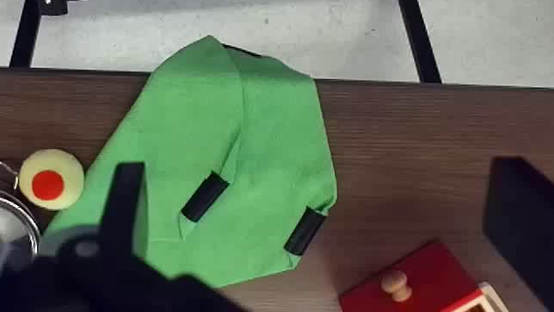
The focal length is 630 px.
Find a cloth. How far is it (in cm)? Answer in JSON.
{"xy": [180, 113], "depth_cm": 56.1}
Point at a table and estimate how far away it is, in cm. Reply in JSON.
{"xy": [411, 146], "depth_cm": 57.4}
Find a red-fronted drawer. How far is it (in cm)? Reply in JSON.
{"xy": [429, 271], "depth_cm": 56.6}
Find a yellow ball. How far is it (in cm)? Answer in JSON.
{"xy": [51, 180], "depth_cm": 55.9}
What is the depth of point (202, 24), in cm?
125.1
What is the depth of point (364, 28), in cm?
126.4
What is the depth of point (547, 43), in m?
1.301
